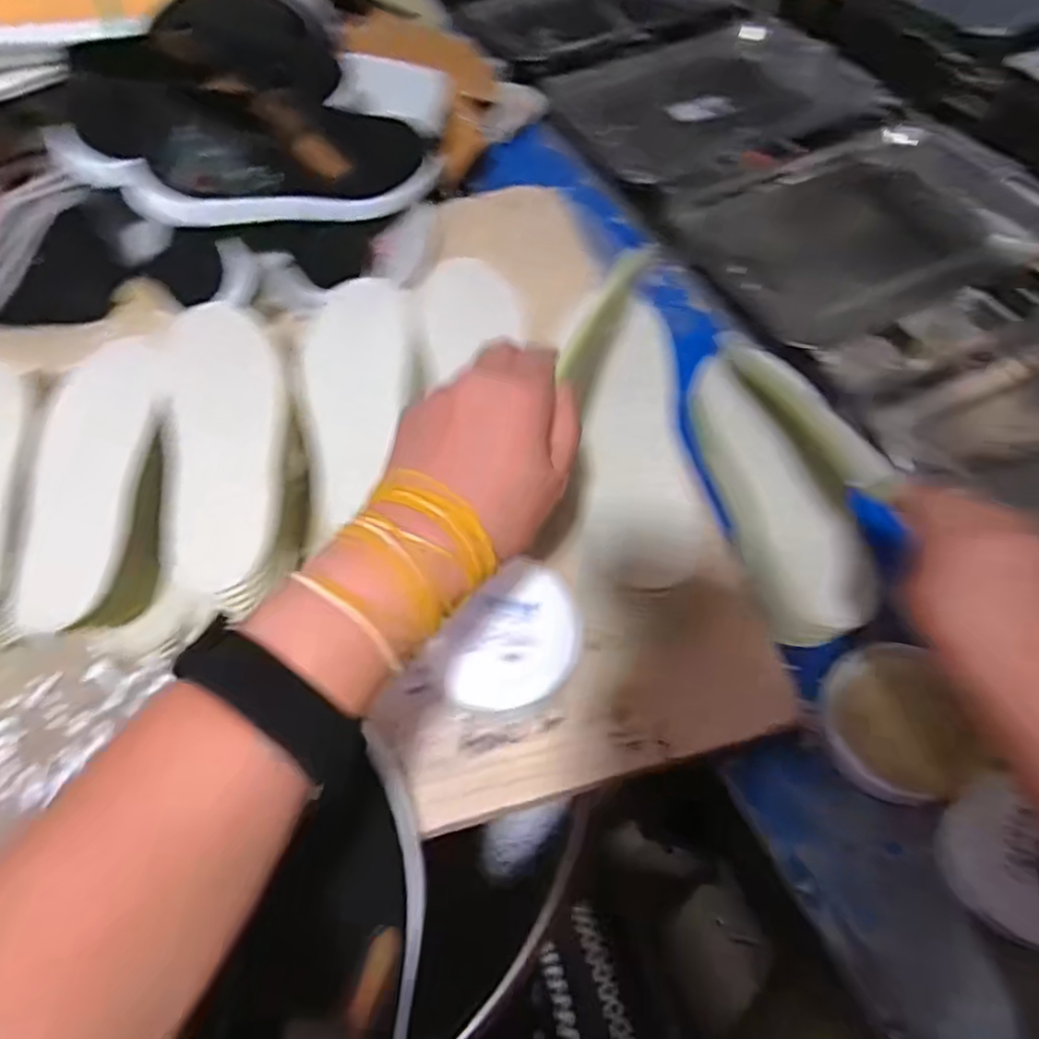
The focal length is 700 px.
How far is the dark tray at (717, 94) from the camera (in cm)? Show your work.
Endpoints: (583, 149), (859, 69)
True size ≈ 37.1 cm
Size in pixels = sqrt((859 - 583)^2 + (149 - 69)^2) = 287 px
Distance = focal length * true size / size in pixels = 700 * 37.1 / 287 = 90.5 cm
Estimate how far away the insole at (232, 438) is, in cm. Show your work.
Endpoints: (225, 302), (225, 610)
True size ≈ 22.3 cm
Size in pixels = 610 - 302 = 308 px
Distance = focal length * true size / size in pixels = 700 * 22.3 / 308 = 50.7 cm
